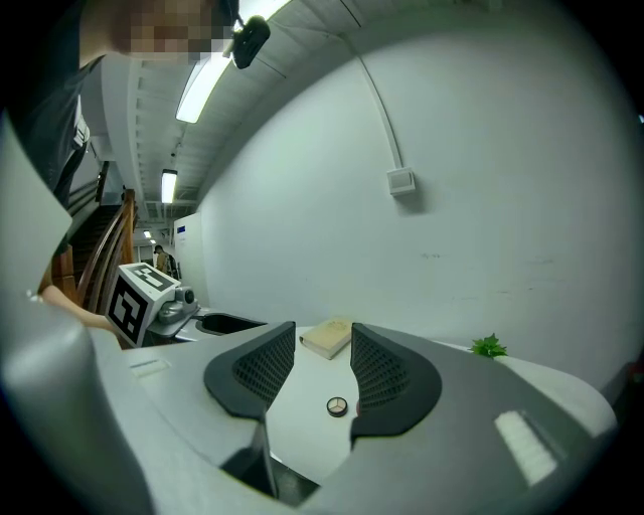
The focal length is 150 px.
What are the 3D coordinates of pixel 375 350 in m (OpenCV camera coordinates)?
(0.032, 0.058, 0.078)

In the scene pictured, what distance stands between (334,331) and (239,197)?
129.4cm

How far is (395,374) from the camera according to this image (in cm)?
6.1

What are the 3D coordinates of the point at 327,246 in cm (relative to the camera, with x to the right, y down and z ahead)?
(2.5, -3.0, 70.8)

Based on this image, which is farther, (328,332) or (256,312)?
(256,312)

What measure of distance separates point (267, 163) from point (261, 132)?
0.353 metres

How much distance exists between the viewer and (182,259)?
2451 millimetres

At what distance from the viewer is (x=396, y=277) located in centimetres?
53.3

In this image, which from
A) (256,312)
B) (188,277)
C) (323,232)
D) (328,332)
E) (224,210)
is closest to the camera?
(328,332)

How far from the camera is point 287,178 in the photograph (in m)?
0.830

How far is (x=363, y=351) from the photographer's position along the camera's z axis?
0.293ft

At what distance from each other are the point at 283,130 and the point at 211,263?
79.80 inches

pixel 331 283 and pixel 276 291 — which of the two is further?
pixel 276 291

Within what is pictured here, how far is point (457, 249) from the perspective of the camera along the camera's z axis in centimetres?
40.2

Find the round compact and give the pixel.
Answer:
[338, 406]

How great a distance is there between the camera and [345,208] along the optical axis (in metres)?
0.632

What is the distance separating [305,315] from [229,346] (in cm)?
84.4

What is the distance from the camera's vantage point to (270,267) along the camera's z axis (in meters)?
1.008
